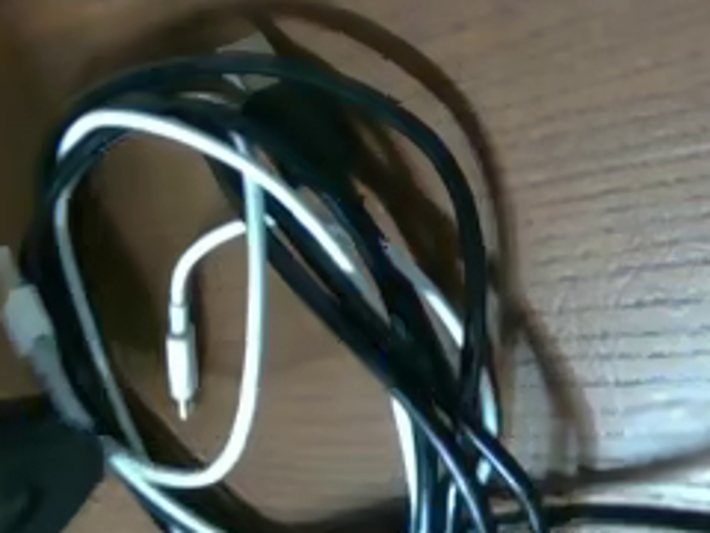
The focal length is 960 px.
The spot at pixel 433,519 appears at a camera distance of 20.5cm.
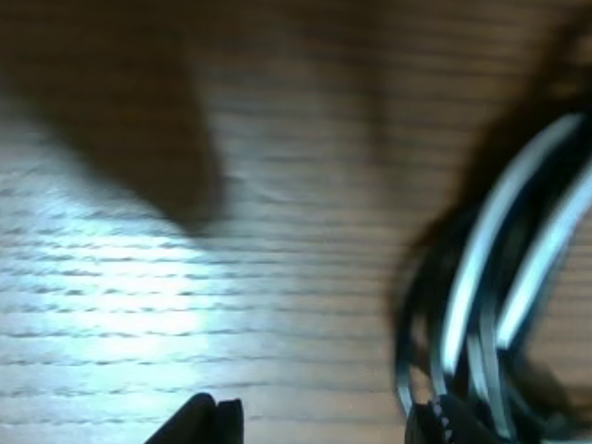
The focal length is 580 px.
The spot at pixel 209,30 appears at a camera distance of 9.9cm.
